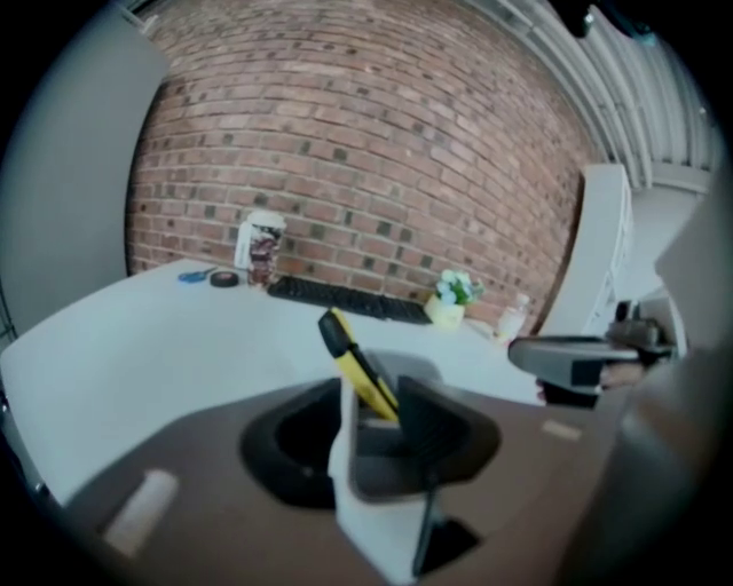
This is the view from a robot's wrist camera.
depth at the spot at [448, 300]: 42.7 cm.
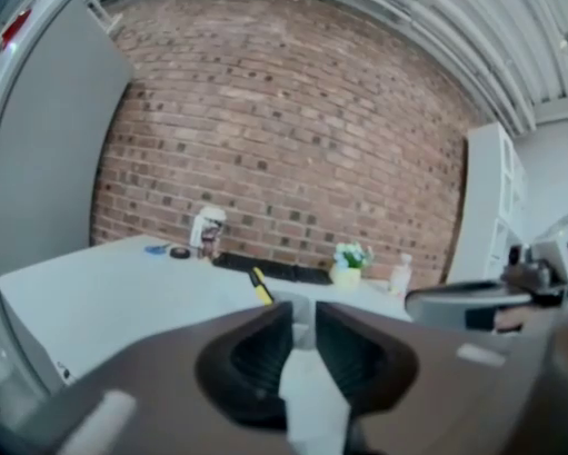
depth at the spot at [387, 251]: 77.5 cm.
